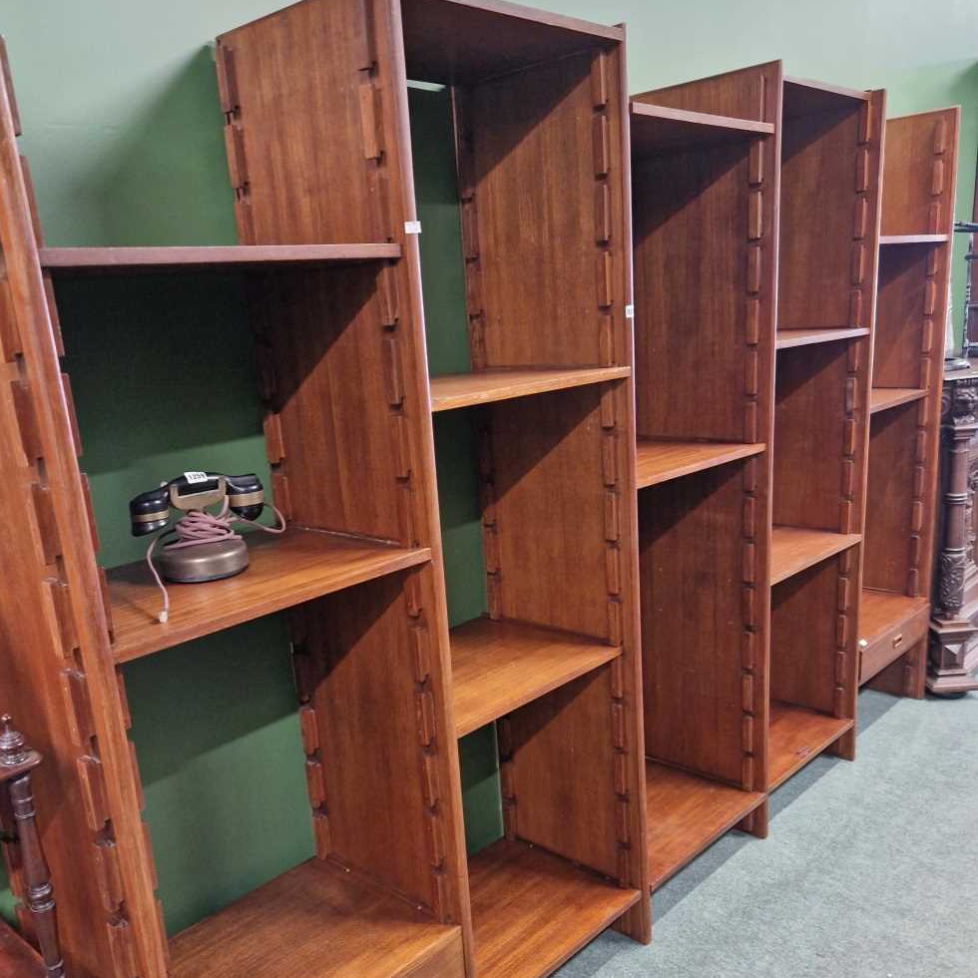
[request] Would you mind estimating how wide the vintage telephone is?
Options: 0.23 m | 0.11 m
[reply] 0.23 m
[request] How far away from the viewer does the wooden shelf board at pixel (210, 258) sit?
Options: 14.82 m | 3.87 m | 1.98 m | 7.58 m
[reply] 1.98 m
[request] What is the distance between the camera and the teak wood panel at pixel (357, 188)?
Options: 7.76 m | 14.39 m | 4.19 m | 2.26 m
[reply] 2.26 m
